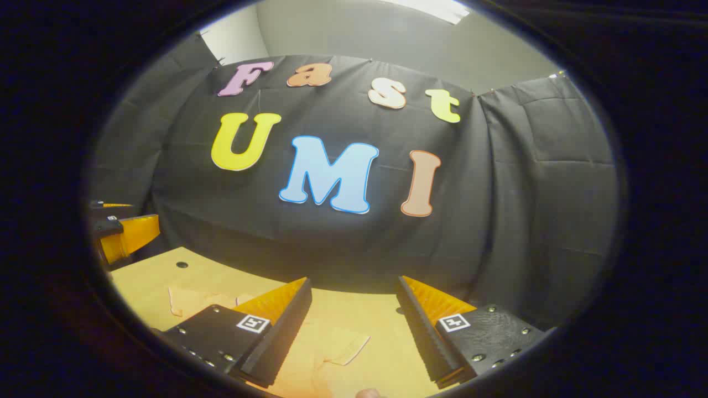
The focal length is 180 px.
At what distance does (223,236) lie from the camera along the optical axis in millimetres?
558

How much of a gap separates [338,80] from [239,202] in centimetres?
75.1

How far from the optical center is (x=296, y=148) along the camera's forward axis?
0.61m

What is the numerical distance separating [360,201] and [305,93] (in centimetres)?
60.4

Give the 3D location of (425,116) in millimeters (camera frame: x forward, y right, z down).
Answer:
(672, 324, -454)

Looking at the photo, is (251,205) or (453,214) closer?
(251,205)

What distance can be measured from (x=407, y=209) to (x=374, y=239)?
175 millimetres

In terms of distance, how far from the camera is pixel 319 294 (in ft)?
1.75

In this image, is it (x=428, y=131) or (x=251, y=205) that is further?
(x=428, y=131)

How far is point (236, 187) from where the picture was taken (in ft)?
1.89

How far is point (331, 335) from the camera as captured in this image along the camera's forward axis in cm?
33.3

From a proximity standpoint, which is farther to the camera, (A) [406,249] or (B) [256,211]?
(A) [406,249]

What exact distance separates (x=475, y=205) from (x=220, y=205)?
3.540ft

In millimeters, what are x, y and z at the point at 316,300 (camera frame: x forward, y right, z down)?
(489, -125, 360)

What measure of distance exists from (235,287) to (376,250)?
534mm

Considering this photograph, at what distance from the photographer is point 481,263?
2.013 feet

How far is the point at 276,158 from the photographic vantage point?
1.978 feet

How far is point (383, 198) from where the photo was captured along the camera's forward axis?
64.4cm

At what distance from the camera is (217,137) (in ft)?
1.83

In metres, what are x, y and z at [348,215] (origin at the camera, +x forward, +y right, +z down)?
(0.629, -0.022, 0.046)

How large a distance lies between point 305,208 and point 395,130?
0.50m
